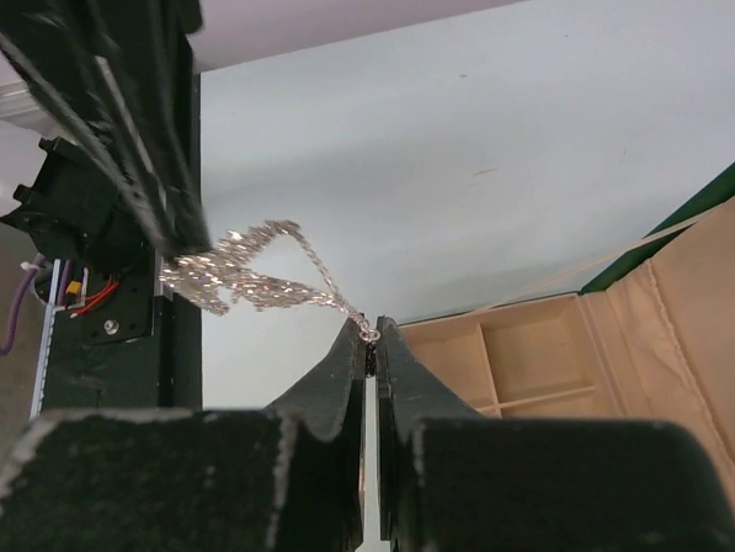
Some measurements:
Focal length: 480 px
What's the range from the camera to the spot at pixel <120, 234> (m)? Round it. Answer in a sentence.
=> The spot at pixel <120, 234> appears at a camera distance of 0.47 m.
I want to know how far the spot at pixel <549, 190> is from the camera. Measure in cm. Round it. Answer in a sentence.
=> In this image, the depth of the spot at pixel <549, 190> is roughly 49 cm.
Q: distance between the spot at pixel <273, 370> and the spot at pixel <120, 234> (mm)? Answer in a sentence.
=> Measured in 3D, the distance from the spot at pixel <273, 370> to the spot at pixel <120, 234> is 201 mm.
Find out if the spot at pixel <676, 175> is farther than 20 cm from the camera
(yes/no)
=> yes
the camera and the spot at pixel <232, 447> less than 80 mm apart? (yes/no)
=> yes
